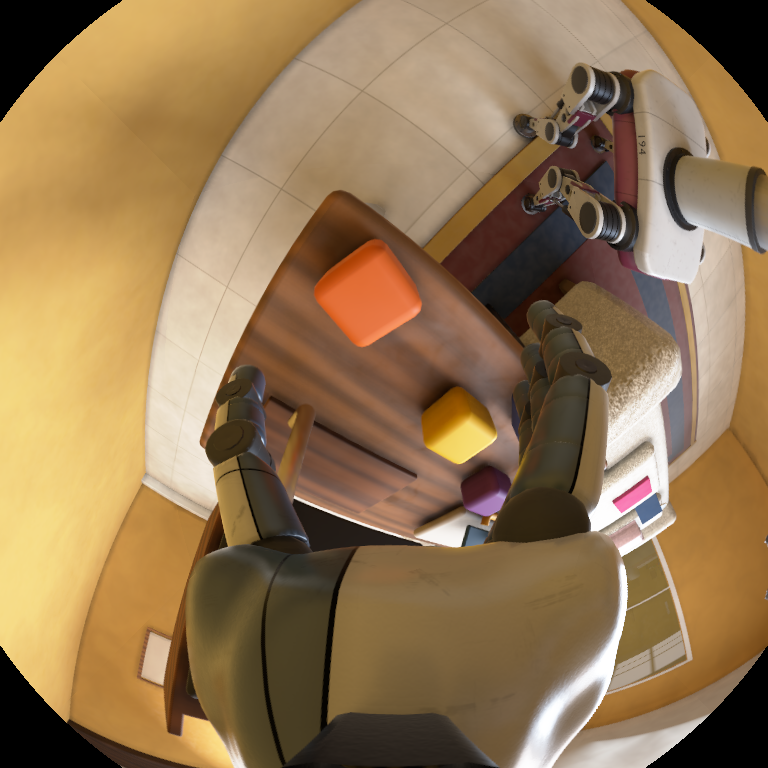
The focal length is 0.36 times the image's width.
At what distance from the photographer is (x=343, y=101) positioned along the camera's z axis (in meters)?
0.572

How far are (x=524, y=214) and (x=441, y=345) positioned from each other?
884 millimetres

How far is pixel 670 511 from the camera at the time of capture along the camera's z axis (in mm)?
1348

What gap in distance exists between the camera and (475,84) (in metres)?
0.507

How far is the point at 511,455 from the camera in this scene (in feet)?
1.148

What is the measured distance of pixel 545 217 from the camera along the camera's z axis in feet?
2.521

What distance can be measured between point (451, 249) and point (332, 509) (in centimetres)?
86.0

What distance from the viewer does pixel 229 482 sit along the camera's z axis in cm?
7.2

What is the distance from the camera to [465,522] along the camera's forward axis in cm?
41.5

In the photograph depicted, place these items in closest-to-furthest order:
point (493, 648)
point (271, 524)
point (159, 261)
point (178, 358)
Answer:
1. point (493, 648)
2. point (271, 524)
3. point (159, 261)
4. point (178, 358)

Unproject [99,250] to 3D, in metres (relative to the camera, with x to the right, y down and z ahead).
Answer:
(-0.784, -0.368, 0.416)

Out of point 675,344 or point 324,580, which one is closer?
point 324,580

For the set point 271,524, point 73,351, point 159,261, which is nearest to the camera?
point 271,524

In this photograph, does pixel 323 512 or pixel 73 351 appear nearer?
pixel 323 512

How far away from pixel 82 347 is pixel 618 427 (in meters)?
1.577

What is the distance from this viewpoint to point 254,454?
0.280 ft

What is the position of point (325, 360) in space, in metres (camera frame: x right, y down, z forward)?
(-0.056, -0.023, 0.264)

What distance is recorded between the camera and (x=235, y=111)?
19.77 inches

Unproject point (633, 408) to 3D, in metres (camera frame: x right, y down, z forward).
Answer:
(0.574, 0.056, 0.462)

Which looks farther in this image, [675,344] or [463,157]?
[463,157]

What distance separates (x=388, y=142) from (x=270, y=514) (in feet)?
3.344

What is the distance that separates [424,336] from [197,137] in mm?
945

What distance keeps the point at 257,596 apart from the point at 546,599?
0.038 metres
